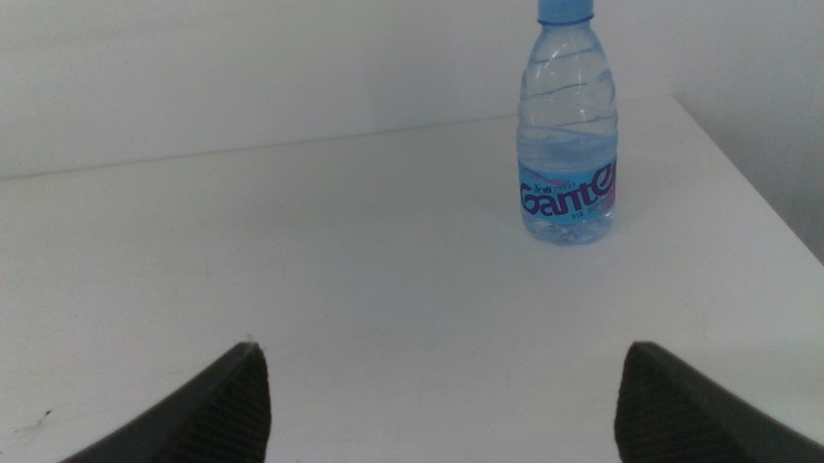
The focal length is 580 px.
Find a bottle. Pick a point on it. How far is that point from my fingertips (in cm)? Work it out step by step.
Where the fingertips would meet: pixel (439, 391), depth ≈ 11.9 cm
Bottle: pixel (568, 115), depth ≈ 36.2 cm
Forward = object depth − fingertip depth = 36.2 − 11.9 = 24.3 cm
Right of the fingertips ≈ 9.5 cm
Down from the fingertips ≈ -10.6 cm
Total distance = √(forward² + right² + down²) = √(24.3² + 9.5² + (-10.6)²) = 28.2 cm
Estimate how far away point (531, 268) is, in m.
0.39
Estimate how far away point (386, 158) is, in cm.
57.8
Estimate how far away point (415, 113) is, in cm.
61.8
